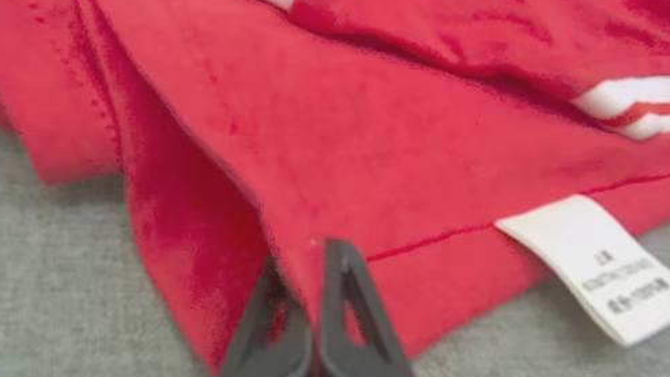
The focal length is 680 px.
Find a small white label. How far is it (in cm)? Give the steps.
Position in the image: (602, 268)
Edge pixels: (543, 206), (665, 327)
Span in the image = √((665 − 543)² + (327 − 206)²) = 172 px
True span ≈ 3.2 cm
Depth = focal length × true span ÷ span in the image = 680 × 3.2 ÷ 172 = 12.7 cm
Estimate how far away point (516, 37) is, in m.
0.152
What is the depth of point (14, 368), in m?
0.095
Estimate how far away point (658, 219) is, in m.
0.149
